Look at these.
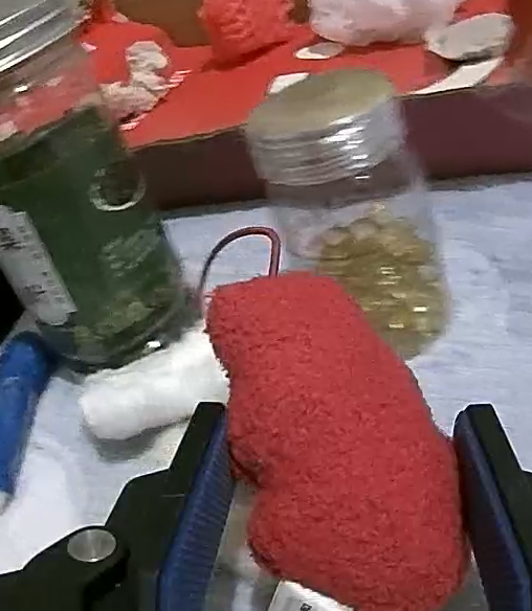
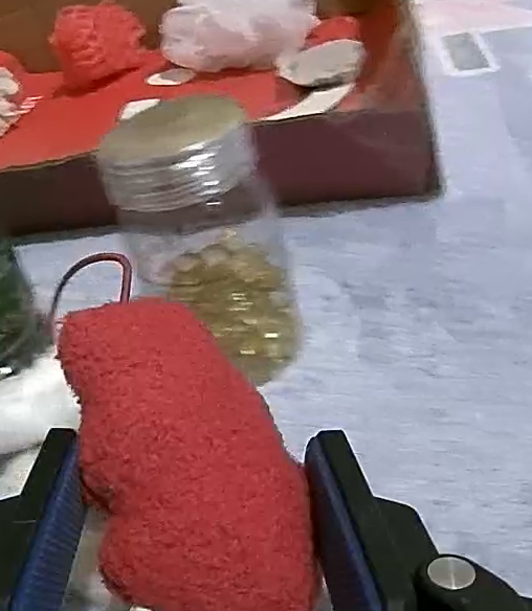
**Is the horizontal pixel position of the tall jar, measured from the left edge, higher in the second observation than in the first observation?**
No

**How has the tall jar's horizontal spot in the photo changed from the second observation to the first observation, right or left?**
Right

